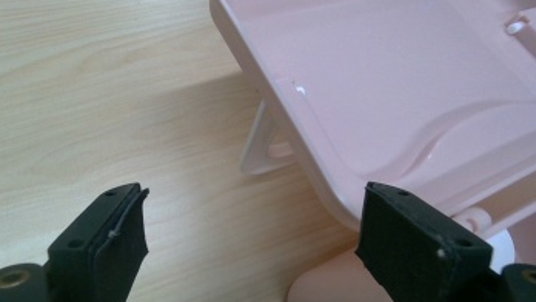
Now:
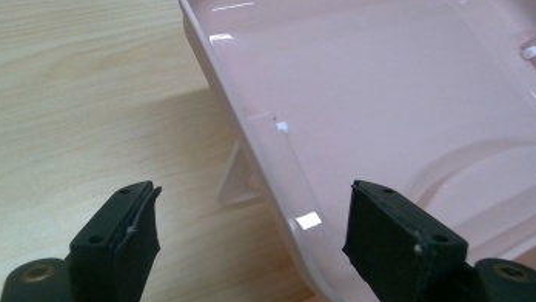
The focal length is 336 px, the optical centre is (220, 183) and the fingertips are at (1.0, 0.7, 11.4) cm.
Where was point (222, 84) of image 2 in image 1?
[252, 53]
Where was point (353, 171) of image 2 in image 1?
[364, 132]
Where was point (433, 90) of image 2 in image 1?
[431, 62]
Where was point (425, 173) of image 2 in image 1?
[426, 129]
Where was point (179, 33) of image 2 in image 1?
[196, 29]
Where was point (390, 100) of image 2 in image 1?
[392, 72]
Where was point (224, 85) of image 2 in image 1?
[253, 54]
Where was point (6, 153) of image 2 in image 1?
[47, 136]
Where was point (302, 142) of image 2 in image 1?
[319, 103]
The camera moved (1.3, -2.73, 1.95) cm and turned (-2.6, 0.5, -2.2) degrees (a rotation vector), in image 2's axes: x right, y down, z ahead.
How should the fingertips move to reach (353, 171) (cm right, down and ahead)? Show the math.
In image 1: (364, 132)
Lens distortion: small
Without the rotation = (364, 132) rotated by (2.6, -0.5, 2.2) degrees = (364, 122)
Parallax in y = 122 - 171 = -49 px
Pixels from centre = 122 - 183 = -61 px
Depth = (focal length * move down - pixels from centre * move ahead) / parallax = (336 * (-2.73) - (-61) * 1.95) / (-49) = (-917.28 - (-118.95)) / (-49) = -798.33 / (-49) = 16.3 cm
Right of the camera = (x - centre x) * depth / focal length = (353 - 220) * 16.3 / 336 = 6.5 cm
Down from the camera = (y - centre y) * depth / focal length = (171 - 183) * 16.3 / 336 = -0.6 cm
Offset = (right, down, depth) - fingertips = (6.5, -0.6, 16.3) - (1.0, 0.7, 11.4) = (5.5, -1.3, 4.9) cm
Is that point where the fingertips would close? no
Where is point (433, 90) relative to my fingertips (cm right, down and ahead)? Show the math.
In image 1: (431, 62)
Lens distortion: small
Without the rotation = (431, 62) rotated by (2.6, -0.5, 2.2) degrees = (435, 54)
Parallax in y = 54 - 90 = -36 px
Pixels from centre = 54 - 183 = -129 px
Depth = (focal length * move down - pixels from centre * move ahead) / parallax = (336 * (-2.73) - (-129) * 1.95) / (-36) = (-917.28 - (-251.55)) / (-36) = -665.73 / (-36) = 18.5 cm
Right of the camera ~ 11.9 cm
Down from the camera ~ -5.2 cm
Offset = (right, down, depth) - fingertips = (11.9, -5.2, 18.5) - (1.0, 0.7, 11.4) = (10.9, -5.9, 7.1) cm
Is that point where the fingertips would close? no
